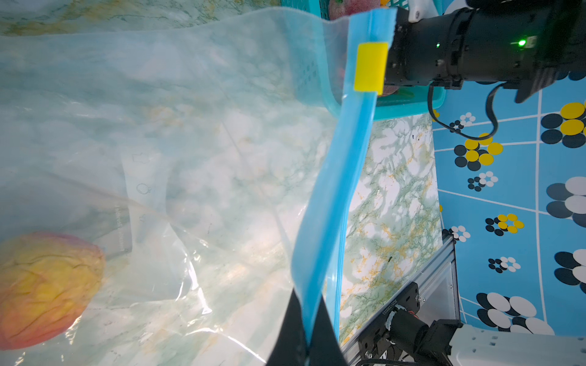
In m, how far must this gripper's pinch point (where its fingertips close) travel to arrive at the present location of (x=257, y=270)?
0.208

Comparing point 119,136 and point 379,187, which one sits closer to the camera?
point 119,136

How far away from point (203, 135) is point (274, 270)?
0.196m

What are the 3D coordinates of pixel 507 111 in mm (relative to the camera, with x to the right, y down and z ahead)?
(461, -127, 461)

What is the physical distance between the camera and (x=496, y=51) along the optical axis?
156mm

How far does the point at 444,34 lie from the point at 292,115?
0.618 feet

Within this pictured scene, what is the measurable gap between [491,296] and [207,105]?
83.2 cm

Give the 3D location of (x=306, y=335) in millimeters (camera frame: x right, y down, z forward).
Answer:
(1, 48, 64)

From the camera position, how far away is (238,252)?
26.4 cm

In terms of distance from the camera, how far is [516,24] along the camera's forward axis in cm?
14.7

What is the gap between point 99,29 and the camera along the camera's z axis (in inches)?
7.41

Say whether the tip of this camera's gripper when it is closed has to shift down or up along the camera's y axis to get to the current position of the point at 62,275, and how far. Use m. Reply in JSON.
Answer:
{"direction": "down", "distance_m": 0.026}

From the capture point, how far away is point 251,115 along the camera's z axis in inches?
10.53

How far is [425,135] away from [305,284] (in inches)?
21.66

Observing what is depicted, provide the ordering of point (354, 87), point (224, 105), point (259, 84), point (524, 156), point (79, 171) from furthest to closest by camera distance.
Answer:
point (524, 156) > point (259, 84) > point (224, 105) > point (79, 171) > point (354, 87)

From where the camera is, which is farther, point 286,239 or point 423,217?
point 423,217

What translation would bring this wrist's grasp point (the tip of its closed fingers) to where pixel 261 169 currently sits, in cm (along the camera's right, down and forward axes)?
(-5.5, -5.4, 18.3)

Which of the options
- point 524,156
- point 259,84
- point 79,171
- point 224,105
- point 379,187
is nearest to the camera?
point 79,171

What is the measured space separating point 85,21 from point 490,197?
780 millimetres

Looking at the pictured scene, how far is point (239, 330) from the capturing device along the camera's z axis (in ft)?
0.877

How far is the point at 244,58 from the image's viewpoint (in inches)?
10.25

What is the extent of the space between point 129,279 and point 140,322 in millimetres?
45

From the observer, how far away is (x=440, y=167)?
598mm

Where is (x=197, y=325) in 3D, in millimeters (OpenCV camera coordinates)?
(-124, 168, 239)

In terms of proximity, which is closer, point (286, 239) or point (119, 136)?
point (119, 136)

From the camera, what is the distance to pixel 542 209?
1.493 ft

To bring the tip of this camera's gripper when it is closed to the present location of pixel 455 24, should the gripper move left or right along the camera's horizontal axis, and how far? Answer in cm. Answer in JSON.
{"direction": "right", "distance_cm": 13.1}
